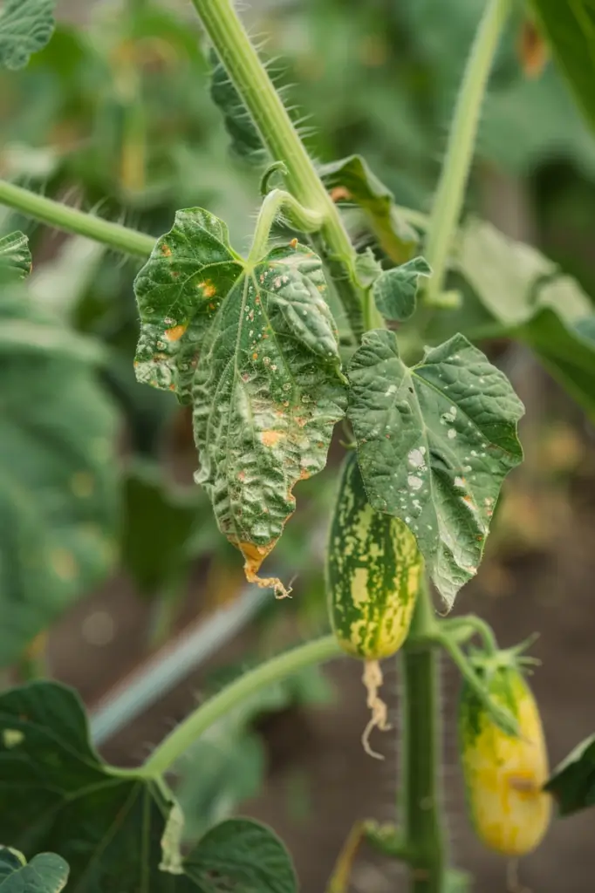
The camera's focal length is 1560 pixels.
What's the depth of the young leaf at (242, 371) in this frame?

55.7 centimetres

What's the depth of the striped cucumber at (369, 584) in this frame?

63.5 centimetres

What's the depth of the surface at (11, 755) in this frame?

72.1 centimetres

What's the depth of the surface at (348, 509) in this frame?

64.6 centimetres

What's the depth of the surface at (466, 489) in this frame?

57.3 centimetres

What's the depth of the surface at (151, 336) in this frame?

56.3 centimetres

